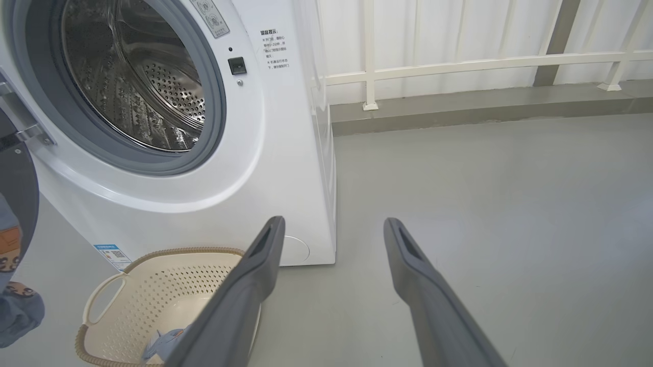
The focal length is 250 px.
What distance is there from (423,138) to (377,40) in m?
0.44

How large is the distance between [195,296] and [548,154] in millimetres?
1126

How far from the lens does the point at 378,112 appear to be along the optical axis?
112.3 centimetres

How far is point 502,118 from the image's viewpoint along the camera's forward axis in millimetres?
1062

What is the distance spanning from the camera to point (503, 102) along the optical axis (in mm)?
1055

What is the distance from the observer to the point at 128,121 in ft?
1.62

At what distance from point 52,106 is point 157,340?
443 millimetres

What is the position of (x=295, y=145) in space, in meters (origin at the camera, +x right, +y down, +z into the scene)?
(-0.044, -0.056, 0.383)

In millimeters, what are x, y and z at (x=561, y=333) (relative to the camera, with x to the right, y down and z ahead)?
(399, 255, 400)

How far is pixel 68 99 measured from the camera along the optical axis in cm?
40.5

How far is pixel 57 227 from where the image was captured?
84.7 cm

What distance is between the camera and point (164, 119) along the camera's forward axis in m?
0.56

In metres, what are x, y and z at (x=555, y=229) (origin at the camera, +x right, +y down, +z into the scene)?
(0.541, 0.112, 0.570)

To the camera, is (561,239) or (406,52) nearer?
(561,239)

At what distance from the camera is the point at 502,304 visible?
0.46 meters

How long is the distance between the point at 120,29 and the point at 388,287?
749 mm

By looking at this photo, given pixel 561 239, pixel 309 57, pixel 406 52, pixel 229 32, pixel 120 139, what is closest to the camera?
pixel 229 32

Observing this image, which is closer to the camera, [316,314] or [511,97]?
[316,314]

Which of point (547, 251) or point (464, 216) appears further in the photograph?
point (464, 216)

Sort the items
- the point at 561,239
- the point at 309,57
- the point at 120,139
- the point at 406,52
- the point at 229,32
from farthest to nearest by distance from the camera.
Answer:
the point at 406,52 → the point at 561,239 → the point at 120,139 → the point at 309,57 → the point at 229,32

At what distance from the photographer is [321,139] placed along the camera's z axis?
42.7cm

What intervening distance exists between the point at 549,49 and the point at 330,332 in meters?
1.34

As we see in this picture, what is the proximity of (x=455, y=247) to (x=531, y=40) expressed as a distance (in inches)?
39.15
